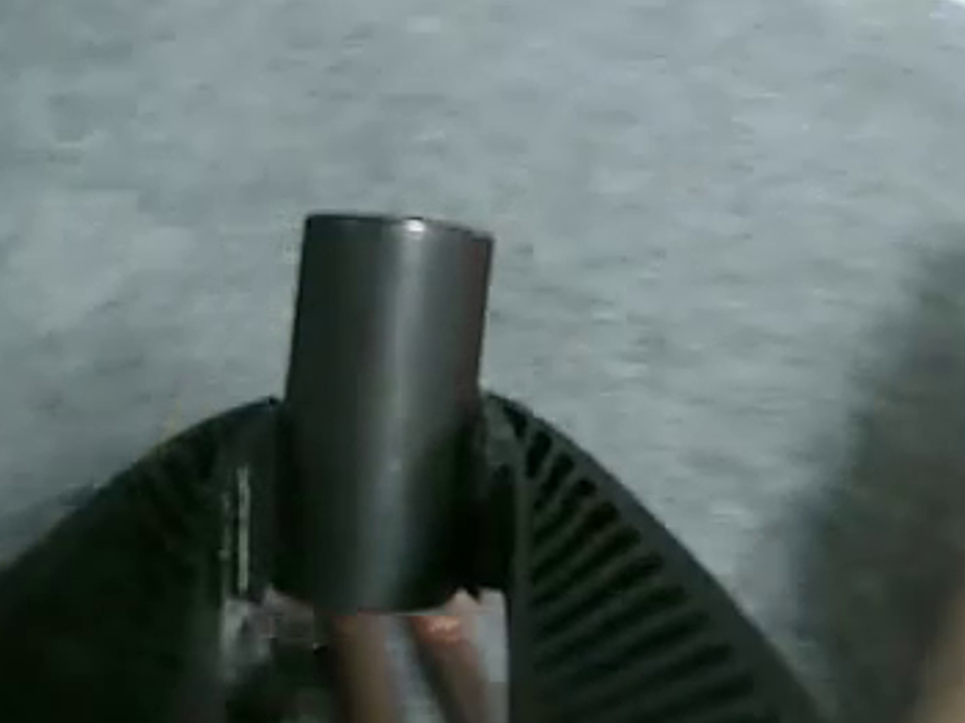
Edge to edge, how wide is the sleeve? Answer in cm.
1.9 cm
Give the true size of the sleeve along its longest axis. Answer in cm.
3.8 cm
